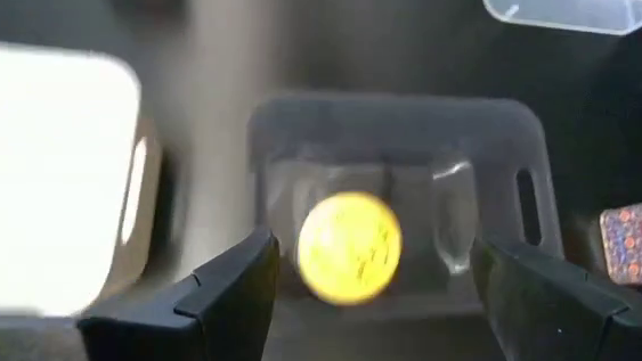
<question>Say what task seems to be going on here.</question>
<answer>The gripper seems to be picking up an item from the bin or placing one into it.</answer>
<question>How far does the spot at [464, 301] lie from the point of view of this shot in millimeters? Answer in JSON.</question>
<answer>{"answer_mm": 296}</answer>
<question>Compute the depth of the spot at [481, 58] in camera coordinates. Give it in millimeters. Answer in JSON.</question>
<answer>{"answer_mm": 357}</answer>
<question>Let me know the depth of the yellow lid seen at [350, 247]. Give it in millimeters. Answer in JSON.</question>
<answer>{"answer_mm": 177}</answer>
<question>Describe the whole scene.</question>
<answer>A dark grey bin with a slot in its side sits on a dark surface, with a round yellow-topped object and what looks like a clear item inside it. A white box-like object is on the left, part of a clear container is at the top right, and a small item with a colourful pattern is at the right edge. Two black gripper fingers reach in from the bottom, and the image is somewhat blurry.</answer>
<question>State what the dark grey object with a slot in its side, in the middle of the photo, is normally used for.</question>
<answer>It looks like an open bin or tray, which is normally used for holding and carrying things.</answer>
